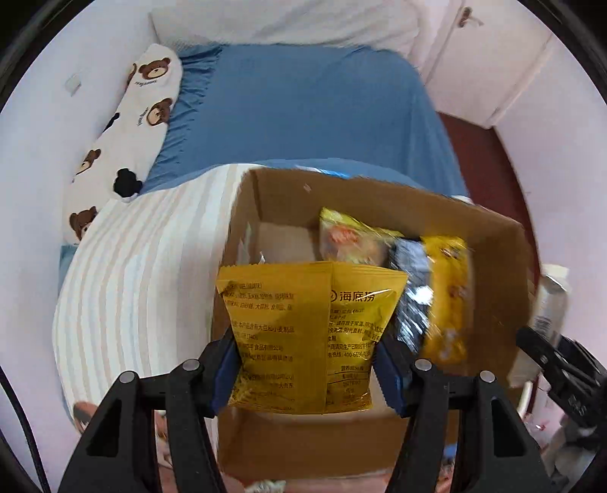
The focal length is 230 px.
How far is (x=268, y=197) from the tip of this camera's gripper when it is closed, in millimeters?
119

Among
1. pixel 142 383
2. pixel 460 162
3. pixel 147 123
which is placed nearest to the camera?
pixel 142 383

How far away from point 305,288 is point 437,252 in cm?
21.8

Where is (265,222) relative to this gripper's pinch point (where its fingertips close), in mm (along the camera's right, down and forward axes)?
(-38, -70, 123)

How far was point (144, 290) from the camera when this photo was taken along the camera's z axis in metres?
0.231

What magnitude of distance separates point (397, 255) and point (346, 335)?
168 millimetres

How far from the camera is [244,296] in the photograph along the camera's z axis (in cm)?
8.8

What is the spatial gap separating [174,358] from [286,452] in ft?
0.523

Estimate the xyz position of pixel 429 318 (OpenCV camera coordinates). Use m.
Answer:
(0.139, 0.071, 0.216)

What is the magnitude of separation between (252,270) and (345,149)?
2.305ft

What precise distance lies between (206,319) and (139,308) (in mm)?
93

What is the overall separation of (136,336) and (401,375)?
0.936ft

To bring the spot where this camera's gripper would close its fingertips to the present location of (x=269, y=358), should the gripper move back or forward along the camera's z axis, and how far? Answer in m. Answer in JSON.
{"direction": "back", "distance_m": 0.040}

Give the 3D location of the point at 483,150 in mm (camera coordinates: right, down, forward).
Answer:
(1621, -908, 1409)

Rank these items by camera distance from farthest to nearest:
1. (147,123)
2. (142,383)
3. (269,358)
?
(147,123) → (269,358) → (142,383)

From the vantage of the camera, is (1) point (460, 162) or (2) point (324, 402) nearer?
(2) point (324, 402)

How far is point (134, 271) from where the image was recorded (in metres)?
0.236

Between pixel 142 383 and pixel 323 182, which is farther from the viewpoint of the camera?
pixel 323 182

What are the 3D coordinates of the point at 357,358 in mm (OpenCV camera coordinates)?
(25, 46, 92)

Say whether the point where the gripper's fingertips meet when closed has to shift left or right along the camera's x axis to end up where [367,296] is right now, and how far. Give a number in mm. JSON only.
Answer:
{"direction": "right", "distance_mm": 27}

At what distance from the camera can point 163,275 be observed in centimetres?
23.7

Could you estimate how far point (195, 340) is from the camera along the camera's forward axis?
0.736 ft

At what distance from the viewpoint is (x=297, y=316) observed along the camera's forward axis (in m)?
0.087

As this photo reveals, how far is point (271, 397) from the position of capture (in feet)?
0.309

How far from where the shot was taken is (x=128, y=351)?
213mm

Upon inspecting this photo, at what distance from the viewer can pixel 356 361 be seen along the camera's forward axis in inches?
3.61

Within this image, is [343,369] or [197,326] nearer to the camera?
[343,369]
